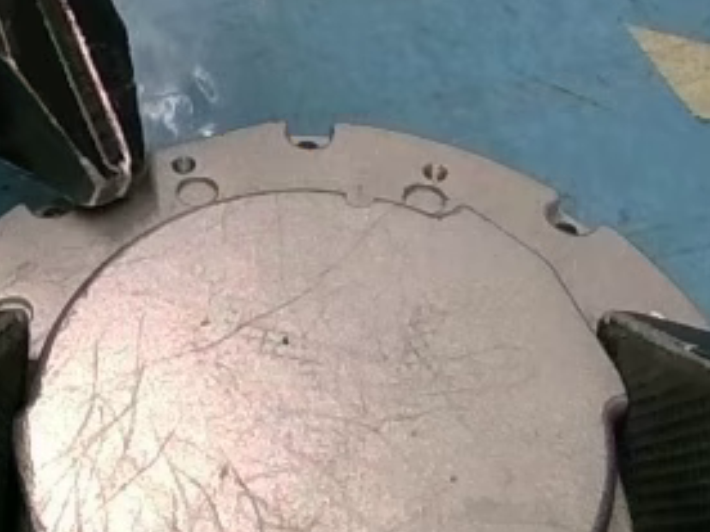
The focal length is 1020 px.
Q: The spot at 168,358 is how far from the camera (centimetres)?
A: The spot at 168,358 sits about 9.5 cm away.
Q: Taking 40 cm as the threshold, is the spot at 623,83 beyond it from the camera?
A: No
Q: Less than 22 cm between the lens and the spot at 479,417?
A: Yes
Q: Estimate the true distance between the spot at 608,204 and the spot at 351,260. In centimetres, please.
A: roughly 8.2 cm
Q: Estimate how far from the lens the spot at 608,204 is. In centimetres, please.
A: Around 17.4 cm.
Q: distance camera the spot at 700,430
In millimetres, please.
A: Estimated at 89 mm.
